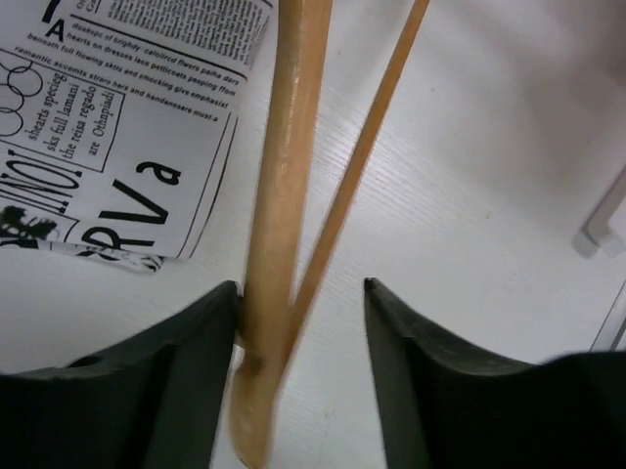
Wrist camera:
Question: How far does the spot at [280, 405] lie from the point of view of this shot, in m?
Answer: 0.319 meters or so.

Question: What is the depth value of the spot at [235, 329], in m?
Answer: 0.141 meters or so.

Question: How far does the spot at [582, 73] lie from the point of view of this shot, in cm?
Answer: I'd say 36.6 centimeters.

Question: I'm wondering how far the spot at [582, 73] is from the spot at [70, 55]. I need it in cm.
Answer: ~43.4 centimeters

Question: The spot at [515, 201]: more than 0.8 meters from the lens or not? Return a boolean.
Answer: False

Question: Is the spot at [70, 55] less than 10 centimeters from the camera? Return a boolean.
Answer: False

